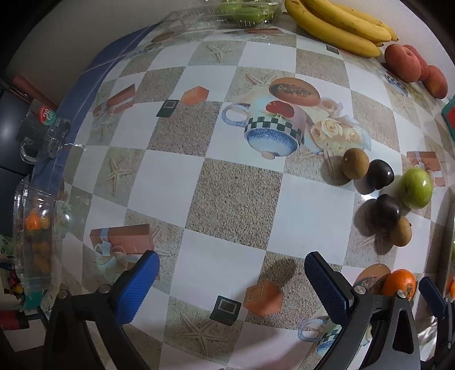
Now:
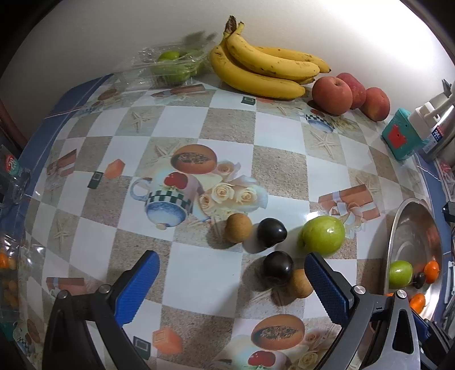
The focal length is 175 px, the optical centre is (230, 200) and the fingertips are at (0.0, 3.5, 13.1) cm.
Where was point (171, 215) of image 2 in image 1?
[279, 143]
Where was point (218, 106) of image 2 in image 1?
[305, 48]
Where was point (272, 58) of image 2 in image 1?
[350, 16]
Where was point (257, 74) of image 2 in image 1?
[337, 27]
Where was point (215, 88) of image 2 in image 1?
[294, 34]
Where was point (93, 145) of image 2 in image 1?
[159, 77]
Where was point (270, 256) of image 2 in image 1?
[382, 198]
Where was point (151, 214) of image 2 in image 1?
[254, 141]
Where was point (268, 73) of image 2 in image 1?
[348, 28]
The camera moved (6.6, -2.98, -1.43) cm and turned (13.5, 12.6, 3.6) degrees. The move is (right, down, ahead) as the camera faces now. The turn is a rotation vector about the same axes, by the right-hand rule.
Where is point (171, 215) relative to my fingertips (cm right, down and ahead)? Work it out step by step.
Same point in image 1: (279, 143)
Lens distortion: too large to triangulate
Estimated depth ≈ 16.5 cm
Right of the camera ≈ -5.8 cm
Down from the camera ≈ 1.5 cm
From the fingertips = (right, down, depth) - fingertips = (-5.8, 1.5, 16.5) - (0.0, 3.5, 13.1) = (-5.8, -2.0, 3.4) cm
If I closed now, would that point be between the fingertips? no
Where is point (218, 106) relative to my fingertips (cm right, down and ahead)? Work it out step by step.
Same point in image 1: (305, 48)
Lens distortion: too large to triangulate
Estimated depth ≈ 22.5 cm
Right of the camera ≈ -1.7 cm
Down from the camera ≈ -13.5 cm
From the fingertips = (right, down, depth) - fingertips = (-1.7, -13.5, 22.5) - (0.0, 3.5, 13.1) = (-1.7, -17.0, 9.4) cm
If I closed now, would that point be between the fingertips? no
